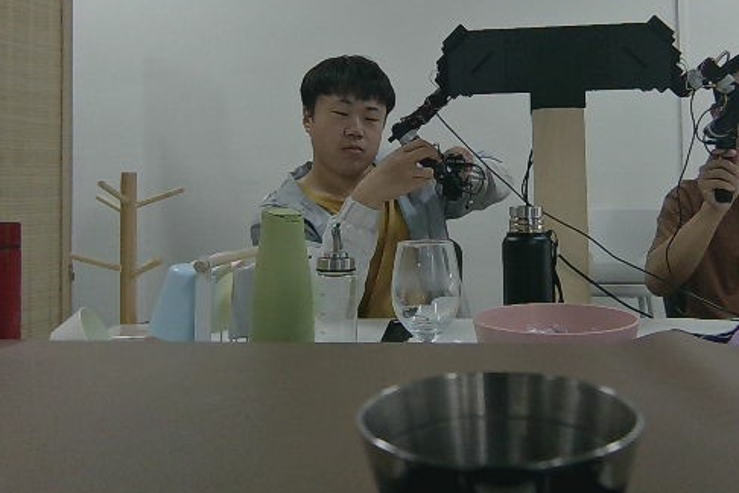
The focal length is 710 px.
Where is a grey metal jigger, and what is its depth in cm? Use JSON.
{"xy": [482, 443], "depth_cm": 21.4}
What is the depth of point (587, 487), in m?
0.17
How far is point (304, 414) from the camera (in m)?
0.48
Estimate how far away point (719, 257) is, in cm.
168.3
